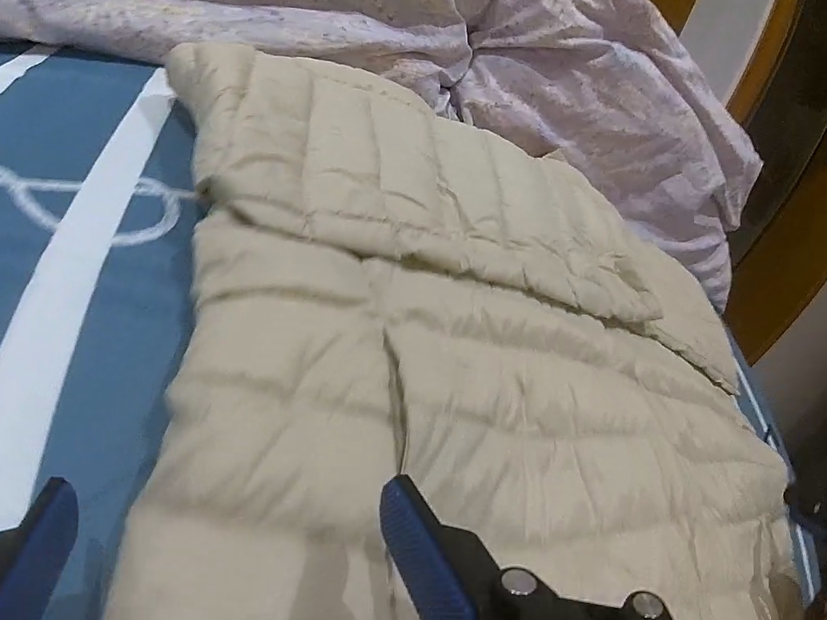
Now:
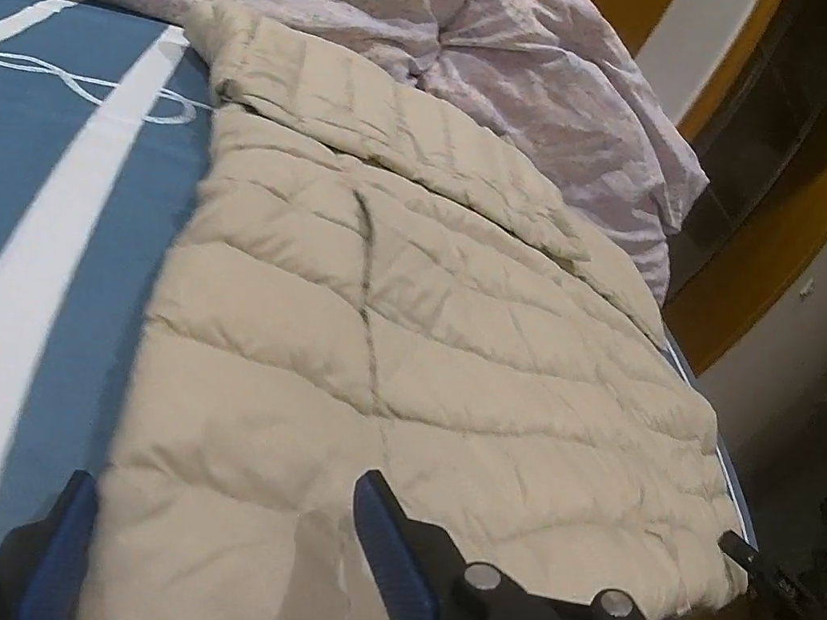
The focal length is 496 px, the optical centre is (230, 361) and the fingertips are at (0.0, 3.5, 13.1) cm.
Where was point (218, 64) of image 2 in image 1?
[200, 146]
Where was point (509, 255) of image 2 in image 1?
[579, 358]
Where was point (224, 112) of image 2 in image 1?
[207, 227]
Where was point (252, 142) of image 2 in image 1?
[244, 281]
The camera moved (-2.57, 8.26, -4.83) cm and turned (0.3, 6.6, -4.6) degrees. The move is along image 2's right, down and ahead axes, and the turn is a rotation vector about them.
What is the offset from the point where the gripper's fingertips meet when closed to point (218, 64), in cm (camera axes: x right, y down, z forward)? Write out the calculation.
Match in image 1: (200, 146)
Lens distortion: too large to triangulate
Estimated depth ≈ 26.9 cm
Right of the camera ≈ -0.7 cm
Down from the camera ≈ -18.6 cm
Offset = (right, down, depth) - fingertips = (-0.7, -18.6, 26.9) - (0.0, 3.5, 13.1) = (-0.7, -22.1, 13.8) cm
Would closing now pinch that exact spot? no
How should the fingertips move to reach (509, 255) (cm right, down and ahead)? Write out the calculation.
Match in image 1: (579, 358)
Lens distortion: too large to triangulate
Estimated depth ≈ 28.5 cm
Right of the camera ≈ 18.5 cm
Down from the camera ≈ -7.0 cm
Offset = (right, down, depth) - fingertips = (18.5, -7.0, 28.5) - (0.0, 3.5, 13.1) = (18.5, -10.5, 15.4) cm
Would closing now pinch that exact spot? no
